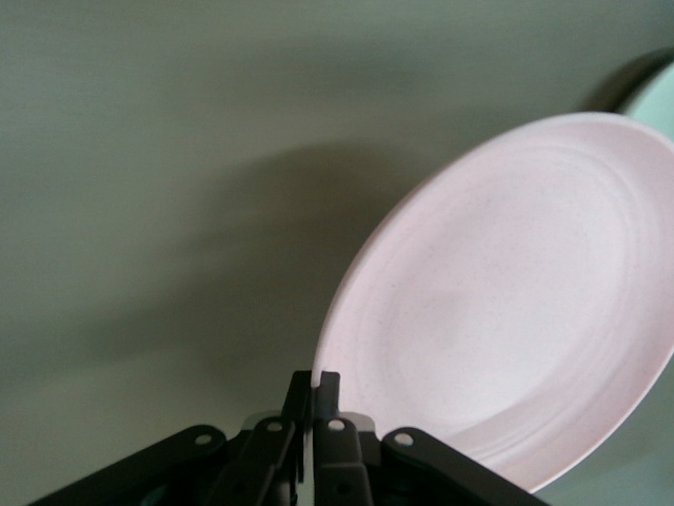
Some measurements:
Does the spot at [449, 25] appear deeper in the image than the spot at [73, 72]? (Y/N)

Y

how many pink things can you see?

there's just one pink thing.

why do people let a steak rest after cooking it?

resting helps the meat hold on to more of its juices when you cut it.

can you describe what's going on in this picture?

a black gripper is holding a pale pink plate by its edge over a plain greyish surface. part of a light green, rounded object shows at the upper right, and there are soft shadows on the surface.

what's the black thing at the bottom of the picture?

a robot gripper

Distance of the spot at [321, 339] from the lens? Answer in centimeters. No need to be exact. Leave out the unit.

14

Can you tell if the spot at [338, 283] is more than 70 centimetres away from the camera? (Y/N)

N

